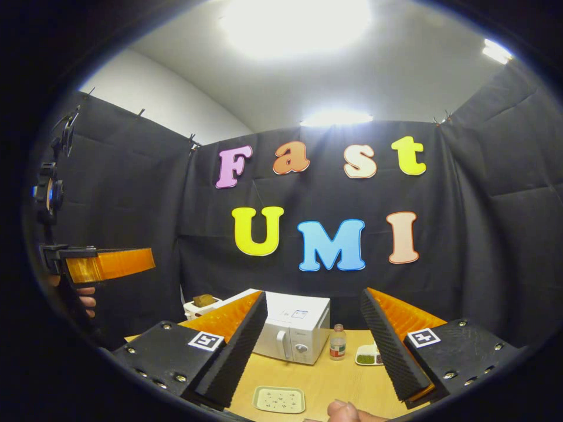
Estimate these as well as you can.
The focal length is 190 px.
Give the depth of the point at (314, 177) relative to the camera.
Approximately 1028 mm
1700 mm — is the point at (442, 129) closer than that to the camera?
Yes
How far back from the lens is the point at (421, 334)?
Approximately 51 mm
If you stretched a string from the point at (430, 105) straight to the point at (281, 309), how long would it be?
Approximately 3281 mm
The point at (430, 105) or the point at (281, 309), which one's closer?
The point at (281, 309)
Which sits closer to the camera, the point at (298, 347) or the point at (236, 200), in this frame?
The point at (298, 347)
